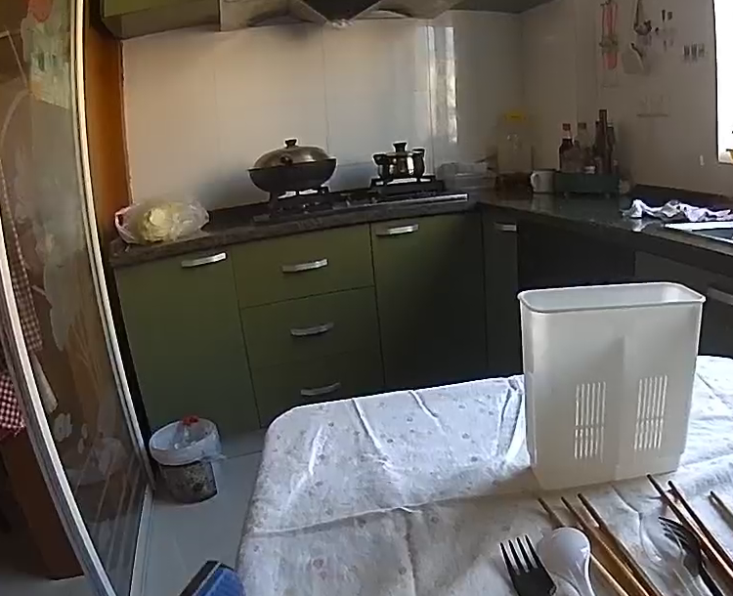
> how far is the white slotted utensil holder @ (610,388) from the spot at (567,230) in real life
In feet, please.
3.9ft.
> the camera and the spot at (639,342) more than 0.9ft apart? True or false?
True.
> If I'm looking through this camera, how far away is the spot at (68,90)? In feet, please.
5.2ft.
